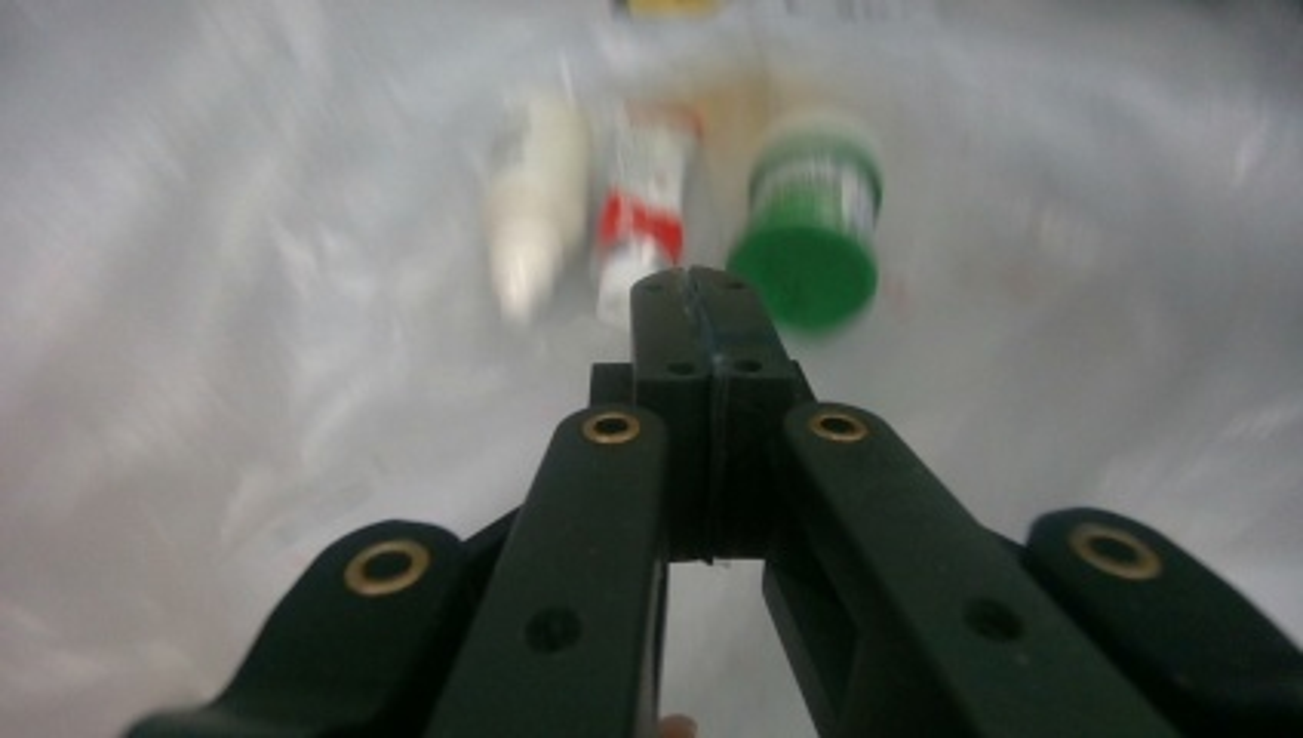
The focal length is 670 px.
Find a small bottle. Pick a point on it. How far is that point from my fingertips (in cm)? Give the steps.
Where the fingertips would meet: at (681, 340), depth ~ 10.8 cm
Small bottle: at (517, 195), depth ~ 19.7 cm
Ahead = object depth - fingertip depth = 19.7 - 10.8 = 8.9 cm
Right of the fingertips ~ -4.4 cm
Down from the fingertips ~ -4.7 cm
Total distance = sqrt(ahead**2 + right**2 + down**2) = sqrt(8.9**2 + (-4.4)**2 + (-4.7)**2) = 11.0 cm
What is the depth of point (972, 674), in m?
0.048
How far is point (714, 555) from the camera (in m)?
0.094
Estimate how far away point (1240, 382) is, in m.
0.177
